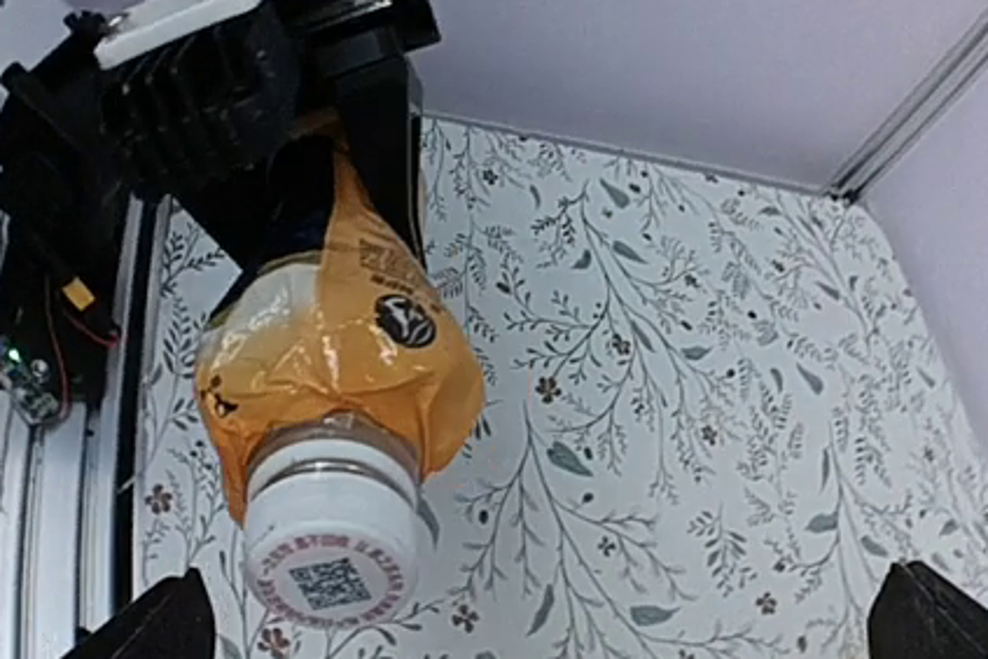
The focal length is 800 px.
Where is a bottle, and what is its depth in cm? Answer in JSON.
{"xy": [337, 375], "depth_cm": 13.5}
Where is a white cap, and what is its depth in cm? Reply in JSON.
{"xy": [332, 503], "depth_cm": 11.7}
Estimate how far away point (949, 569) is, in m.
0.549
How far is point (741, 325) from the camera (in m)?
0.624
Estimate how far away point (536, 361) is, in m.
0.518
